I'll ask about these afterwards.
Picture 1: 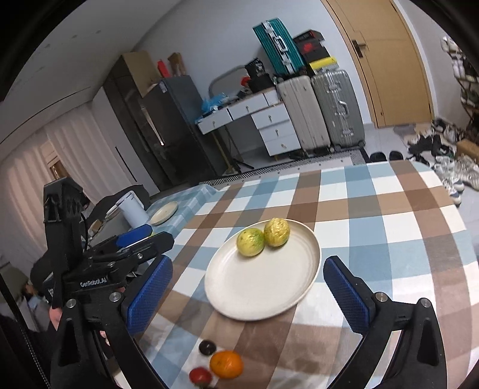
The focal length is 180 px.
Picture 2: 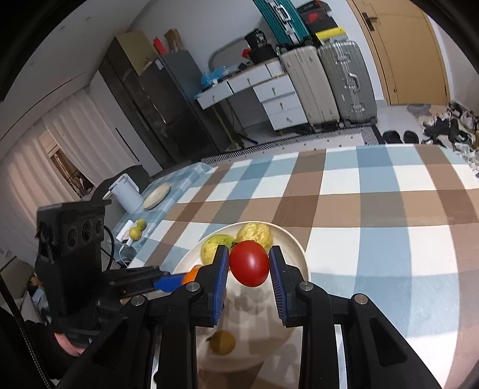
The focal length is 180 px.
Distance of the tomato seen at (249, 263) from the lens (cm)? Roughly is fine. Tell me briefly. It's 13 cm away.
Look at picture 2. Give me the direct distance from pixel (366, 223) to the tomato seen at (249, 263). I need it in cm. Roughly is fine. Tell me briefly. approx 21 cm
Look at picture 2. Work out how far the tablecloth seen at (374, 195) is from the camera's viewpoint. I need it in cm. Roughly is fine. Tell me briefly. The camera is 27 cm from the tablecloth seen at (374, 195).
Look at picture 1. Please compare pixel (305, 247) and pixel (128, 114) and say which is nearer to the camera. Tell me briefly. The closer one is pixel (305, 247).
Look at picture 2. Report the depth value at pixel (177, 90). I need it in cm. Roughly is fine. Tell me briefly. Maybe 211 cm.
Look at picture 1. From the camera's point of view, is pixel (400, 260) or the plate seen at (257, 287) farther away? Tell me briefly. It's the plate seen at (257, 287).
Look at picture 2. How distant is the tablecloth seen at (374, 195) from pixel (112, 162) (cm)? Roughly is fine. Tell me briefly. The distance is about 449 cm.
